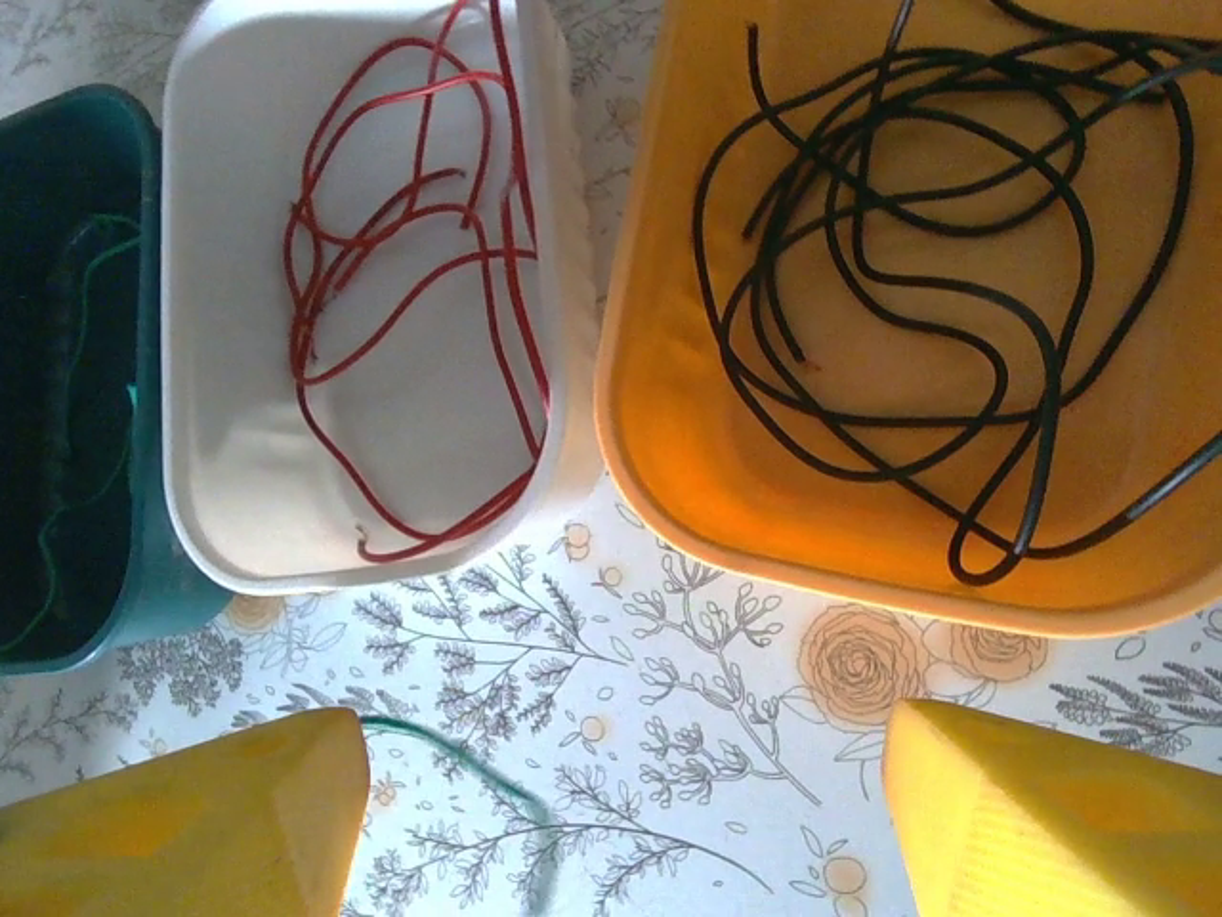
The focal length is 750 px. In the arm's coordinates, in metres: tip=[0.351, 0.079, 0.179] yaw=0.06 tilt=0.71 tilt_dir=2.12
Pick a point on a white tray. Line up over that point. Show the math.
White tray: pixel (210, 516)
Where the gripper would land: (809, 645)
Offset right in the picture ≈ -0.202 m
Offset up in the picture ≈ 0.048 m
Picture right, in the arm's axes = (cos(yaw), sin(yaw)) = (cos(0.06), sin(0.06)) = (0.998, 0.060)
Picture up, in the arm's axes = (-sin(yaw), cos(yaw)) = (-0.060, 0.998)
Move = offset right × picture right + offset up × picture up = -0.202 × (0.998, 0.060) + 0.048 × (-0.060, 0.998) = (-0.204, 0.036) m
New position = tip + move = (0.351, 0.079) + (-0.204, 0.036) = (0.147, 0.115) m
Distance to move = √((-0.204)² + 0.036²) = 0.207 m
Lined up to begin with (within 0.02 m)? 0.207 ≥ 0.02, so no
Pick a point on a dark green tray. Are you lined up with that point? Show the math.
Dark green tray: pixel (144, 383)
Where the gripper would land: (809, 645)
Offset right in the picture ≈ -0.225 m
Offset up in the picture ≈ 0.099 m
Picture right, in the arm's axes = (cos(yaw), sin(yaw)) = (cos(0.06), sin(0.06)) = (0.998, 0.060)
Picture up, in the arm's axes = (-sin(yaw), cos(yaw)) = (-0.060, 0.998)
Move = offset right × picture right + offset up × picture up = -0.225 × (0.998, 0.060) + 0.099 × (-0.060, 0.998) = (-0.230, 0.085) m
New position = tip + move = (0.351, 0.079) + (-0.230, 0.085) = (0.121, 0.164) m
Distance to move = √((-0.230)² + 0.085²) = 0.245 m
Lined up (within 0.02 m)? 0.245 ≥ 0.02, so no
